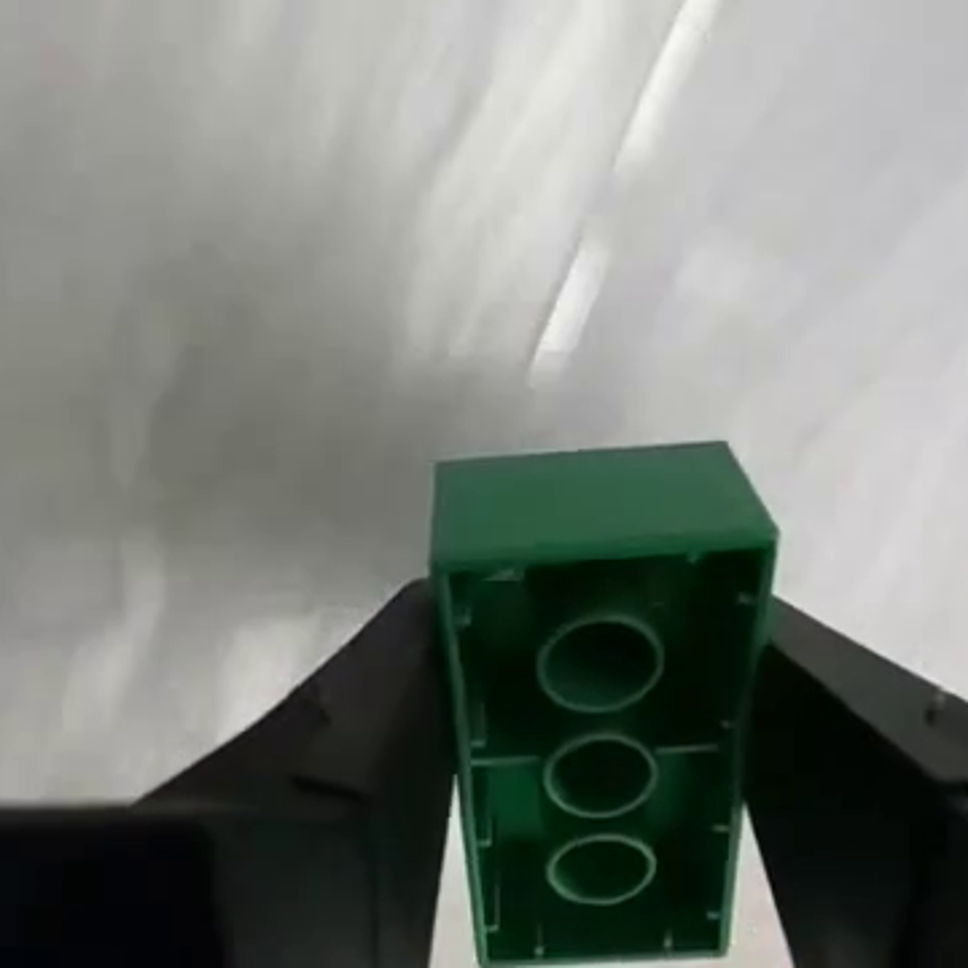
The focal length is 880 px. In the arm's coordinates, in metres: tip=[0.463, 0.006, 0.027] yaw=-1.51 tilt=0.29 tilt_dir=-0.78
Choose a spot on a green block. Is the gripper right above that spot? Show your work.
Green block: pixel (603, 547)
Going straight down, the gripper lands at: (577, 633)
Error right in the picture: about -0.006 m (measured in the arm's xy plane; from this camera angle, the point appears right of the landing spot)
Error up in the picture: about 0.017 m
Picture right, in the arm's axes = (cos(yaw), sin(yaw)) = (cos(-1.51), sin(-1.51)) = (0.061, -0.998)
Picture up, in the arm's axes = (-sin(yaw), cos(yaw)) = (0.998, 0.061)
Move = error right * picture right + error up * picture up = -0.006 * (0.061, -0.998) + 0.017 * (0.998, 0.061) = (0.017, 0.007) m
Target = tip + move = (0.463, 0.006) + (0.017, 0.007) = (0.480, 0.013) m
Length of the move = sqrt(0.017^2 + 0.007^2) = 0.018 m
Lined up (within 0.02 m)? 0.018 < 0.02, so yes
